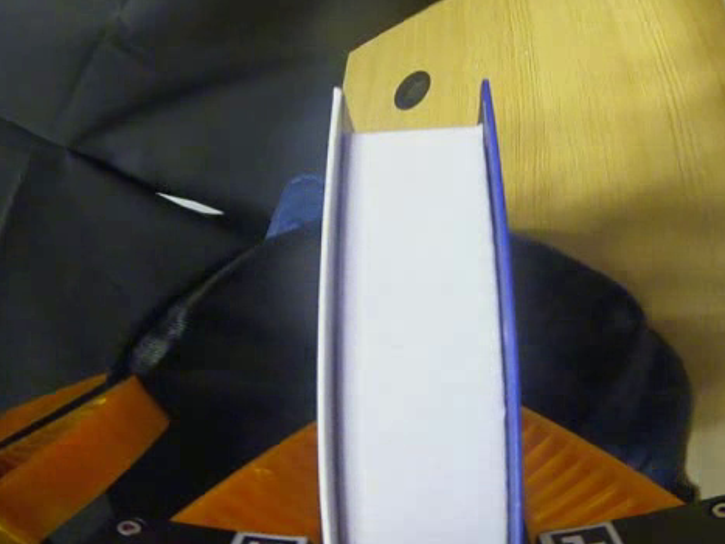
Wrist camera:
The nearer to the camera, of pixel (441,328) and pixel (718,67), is pixel (441,328).
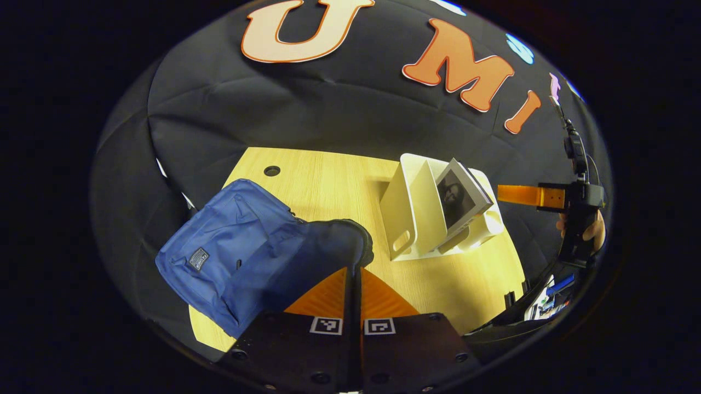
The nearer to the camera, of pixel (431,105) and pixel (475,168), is pixel (431,105).
